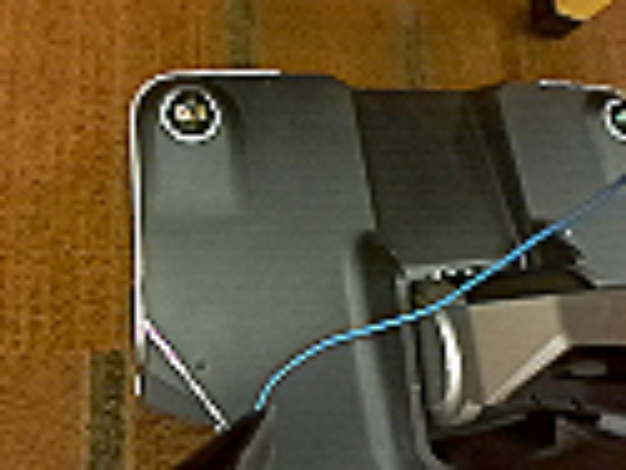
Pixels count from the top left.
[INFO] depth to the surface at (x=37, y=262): 0.657 m.
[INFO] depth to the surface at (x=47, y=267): 0.659 m.
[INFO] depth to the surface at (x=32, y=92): 0.687 m.
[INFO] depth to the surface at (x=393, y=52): 0.841 m.
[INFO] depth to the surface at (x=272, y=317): 0.406 m.
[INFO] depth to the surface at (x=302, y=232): 0.435 m.
